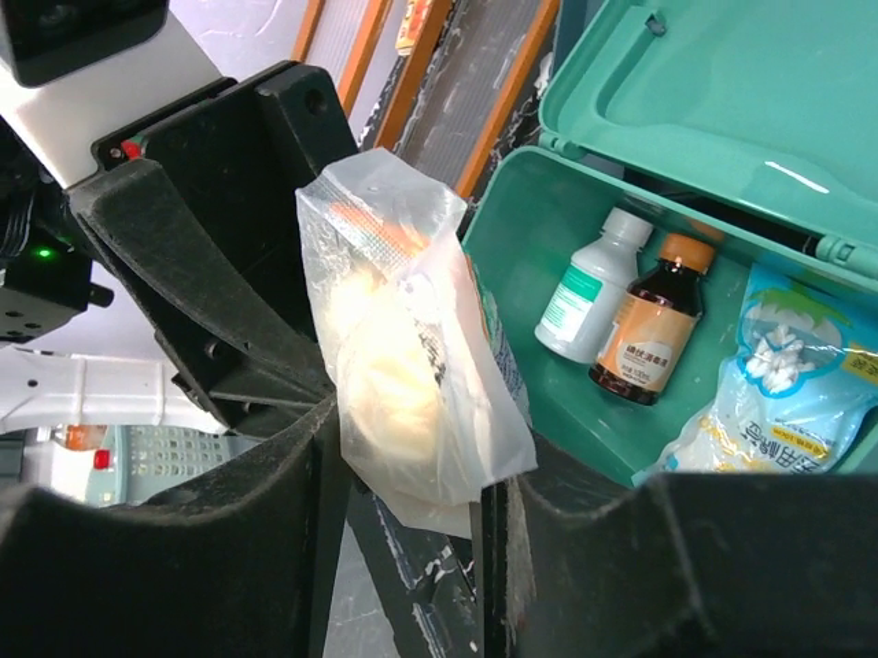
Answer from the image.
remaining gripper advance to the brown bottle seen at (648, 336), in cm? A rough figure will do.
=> 11 cm
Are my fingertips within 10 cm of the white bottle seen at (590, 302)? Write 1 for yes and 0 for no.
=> 0
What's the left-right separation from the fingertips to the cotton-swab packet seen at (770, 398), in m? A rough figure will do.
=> 0.17 m to the right
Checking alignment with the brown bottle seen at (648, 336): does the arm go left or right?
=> right
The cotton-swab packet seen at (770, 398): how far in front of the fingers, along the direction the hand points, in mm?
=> 60 mm
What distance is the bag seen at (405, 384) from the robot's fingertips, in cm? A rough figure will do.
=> 5 cm
